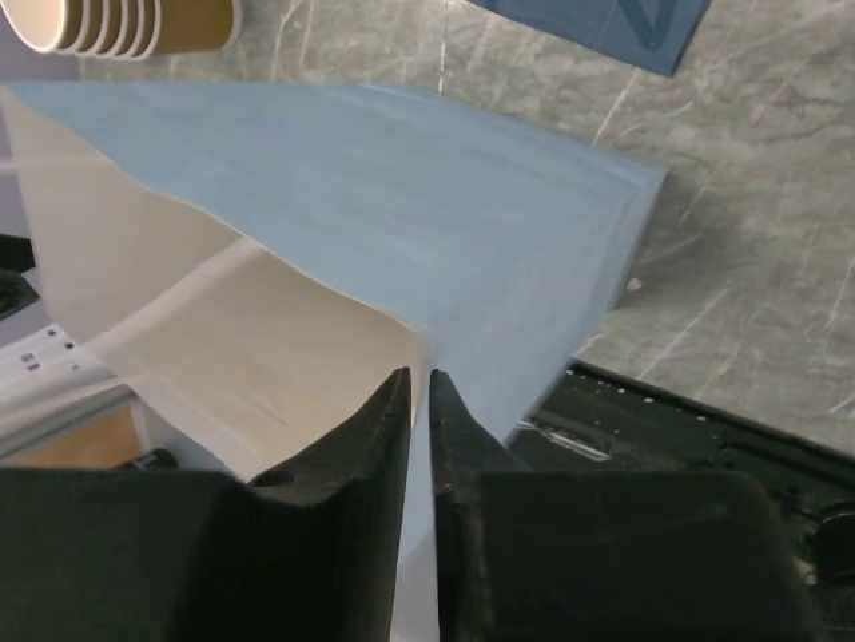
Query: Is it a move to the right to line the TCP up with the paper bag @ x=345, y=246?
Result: no
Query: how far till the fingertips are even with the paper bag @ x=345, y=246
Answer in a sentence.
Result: Counting only the direction the gripper points, the paper bag @ x=345, y=246 is ahead of the jaw tips by 39mm.
